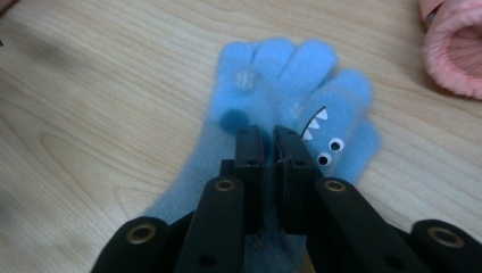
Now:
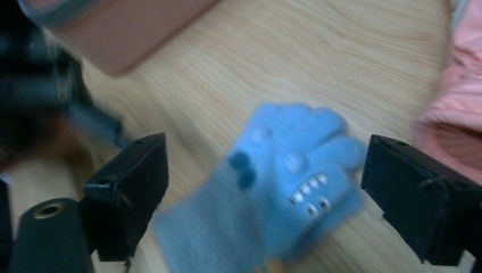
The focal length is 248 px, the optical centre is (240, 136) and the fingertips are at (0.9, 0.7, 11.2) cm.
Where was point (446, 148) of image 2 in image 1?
[458, 61]
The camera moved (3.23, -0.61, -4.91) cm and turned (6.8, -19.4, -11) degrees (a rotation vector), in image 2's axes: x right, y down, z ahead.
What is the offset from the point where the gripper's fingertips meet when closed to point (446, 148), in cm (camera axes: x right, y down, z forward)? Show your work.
In image 1: (458, 61)
Lens distortion: small
With the camera's turn undone = (458, 61) rotated by (-6.8, 19.4, 11) degrees = (687, 136)
Disparity in x = 687 - 446 = 241 px
Pixels from centre = 687 - 240 = 447 px
Depth = (focal length * move right - pixels from centre * move ahead) / disparity = (248 * 3.23 - 447 * (-4.91)) / 241 = (801.04 - (-2194.77)) / 241 = 2995.81 / 241 = 12.4 cm
Right of the camera = (x - centre x) * depth / focal length = (446 - 240) * 12.4 / 248 = 10.3 cm
Down from the camera = (y - centre y) * depth / focal length = (148 - 136) * 12.4 / 248 = 0.6 cm
Offset = (right, down, depth) - fingertips = (10.3, 0.6, 12.4) - (0.9, 0.7, 11.2) = (9.4, -0.1, 1.2) cm
Between the fingers? no
